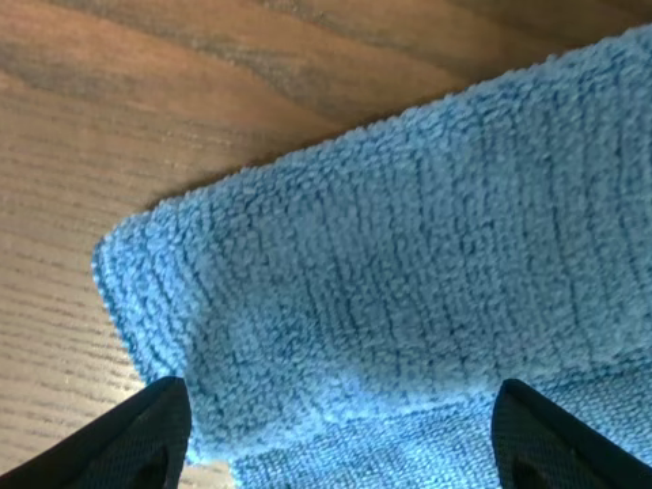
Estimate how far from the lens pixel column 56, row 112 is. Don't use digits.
eleven centimetres
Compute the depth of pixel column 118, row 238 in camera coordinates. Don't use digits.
ten centimetres
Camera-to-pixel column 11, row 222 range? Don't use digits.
eleven centimetres
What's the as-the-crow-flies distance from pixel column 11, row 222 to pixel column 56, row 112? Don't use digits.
three centimetres
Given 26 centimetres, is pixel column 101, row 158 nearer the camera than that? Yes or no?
yes
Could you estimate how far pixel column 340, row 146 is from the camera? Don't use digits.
ten centimetres
